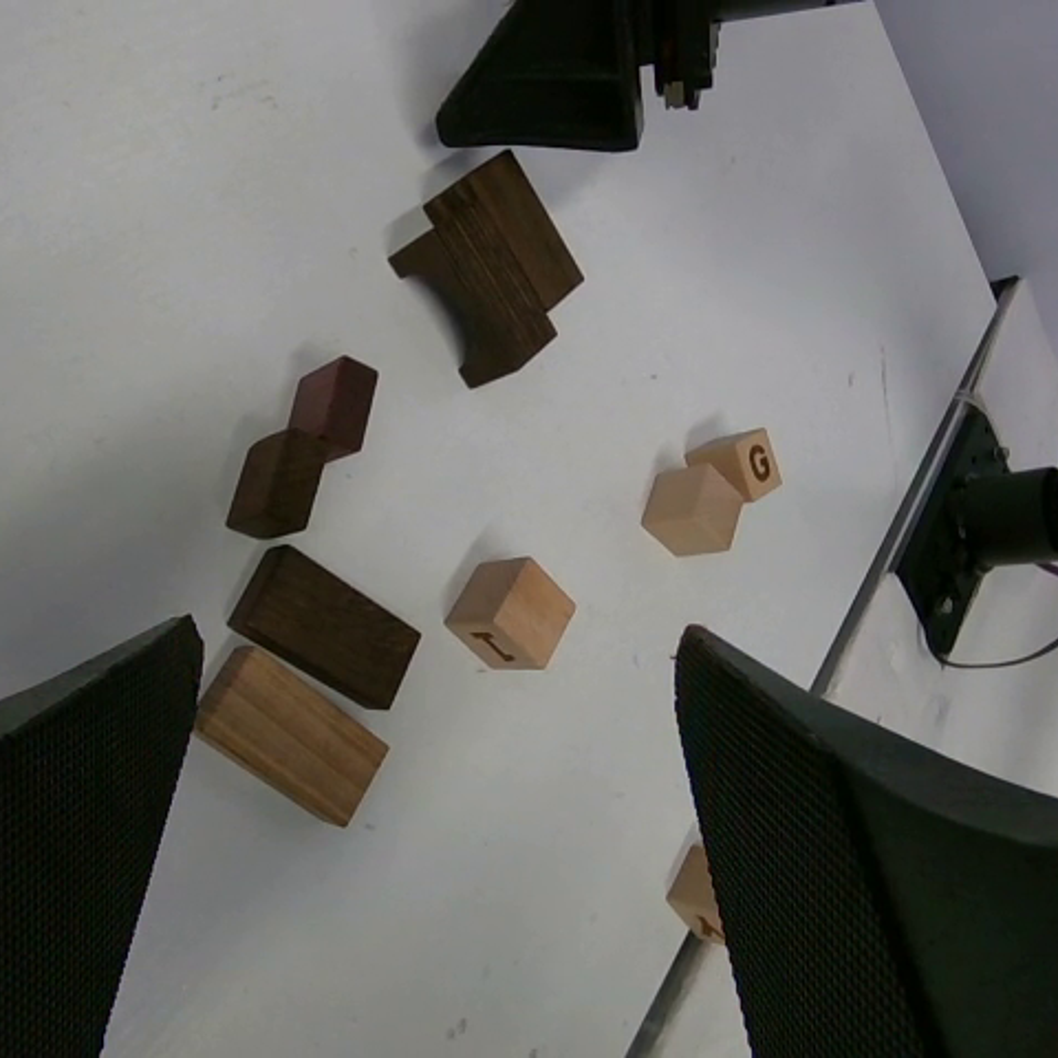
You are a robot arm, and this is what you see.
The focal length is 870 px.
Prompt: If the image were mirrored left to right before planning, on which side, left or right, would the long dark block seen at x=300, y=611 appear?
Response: Right.

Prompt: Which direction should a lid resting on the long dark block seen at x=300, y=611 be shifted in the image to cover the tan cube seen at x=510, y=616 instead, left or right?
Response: Right.

